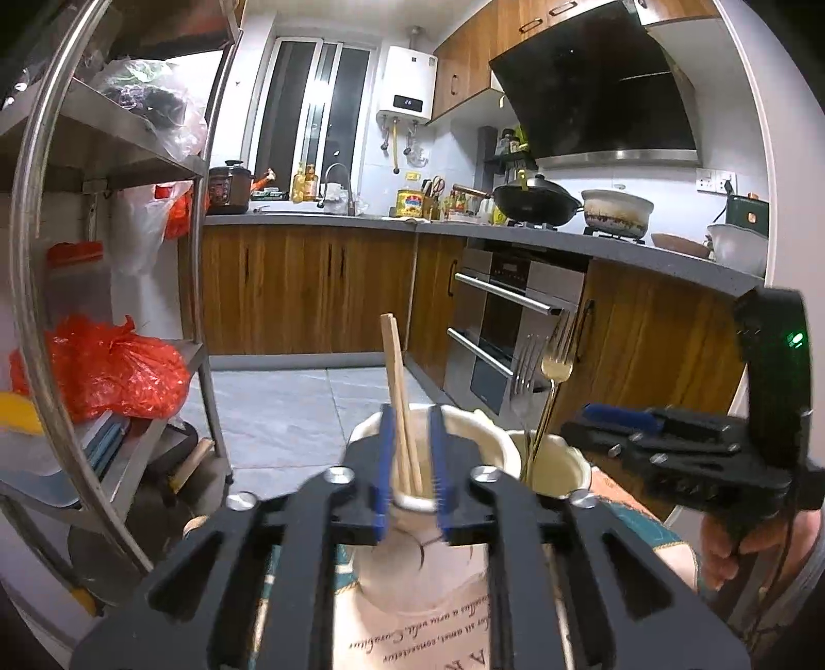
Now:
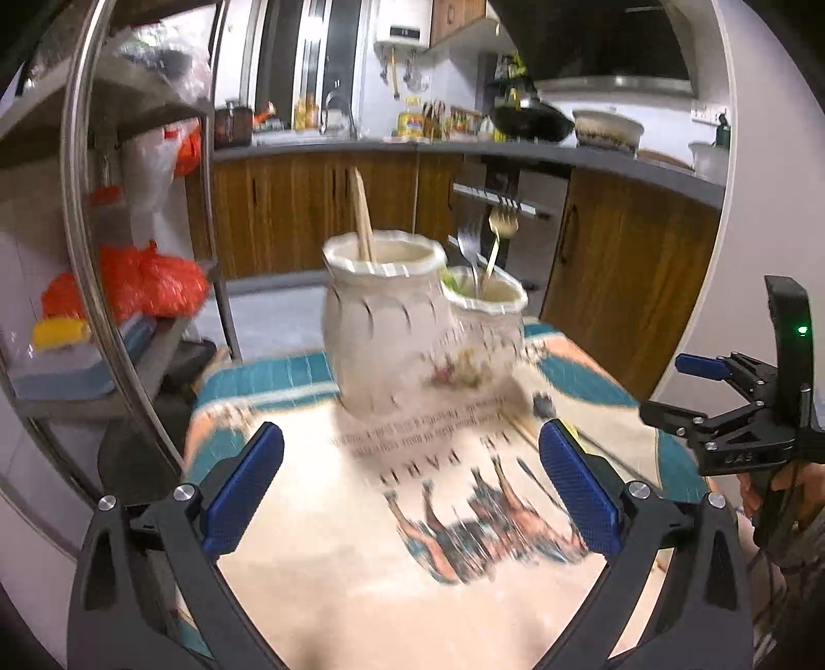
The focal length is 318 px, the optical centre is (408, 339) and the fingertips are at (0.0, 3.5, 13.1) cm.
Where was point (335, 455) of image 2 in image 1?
[363, 661]
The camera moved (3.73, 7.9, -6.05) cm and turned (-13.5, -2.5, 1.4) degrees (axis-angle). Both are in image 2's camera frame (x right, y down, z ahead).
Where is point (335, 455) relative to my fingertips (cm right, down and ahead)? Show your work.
Same point in image 1: (363, 661)
Lens distortion: too large to triangulate
Estimated depth ≈ 22.0 cm
Right of the camera ≈ -5.4 cm
Down from the camera ≈ 8.6 cm
From the fingertips = (right, down, depth) − fingertips = (-5.4, 8.6, 22.0) − (0.0, 3.5, 13.1) = (-5.4, 5.1, 8.9) cm
Between the fingers? no
